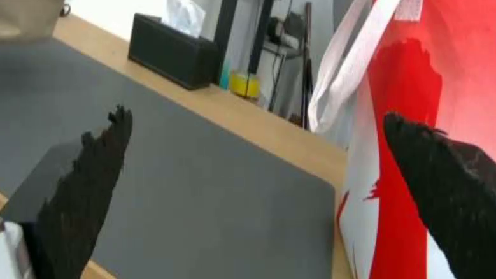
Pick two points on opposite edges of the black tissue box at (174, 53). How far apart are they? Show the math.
True span ≈ 25.5 cm
Edges: (132, 34), (215, 72)
Apparent span = √((215 − 132)² + (72 − 34)²) = 91 px
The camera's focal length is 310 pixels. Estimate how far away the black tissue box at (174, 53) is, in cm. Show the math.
Distance = focal length × true span / apparent span = 310 × 25.5 / 91 = 86.9 cm
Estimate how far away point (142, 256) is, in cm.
33.1
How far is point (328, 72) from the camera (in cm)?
29.5
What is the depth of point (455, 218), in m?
0.094
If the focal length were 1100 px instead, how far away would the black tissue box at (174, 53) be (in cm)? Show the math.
Distance = focal length × true span / apparent span = 1100 × 25.5 / 91 = 308.2 cm
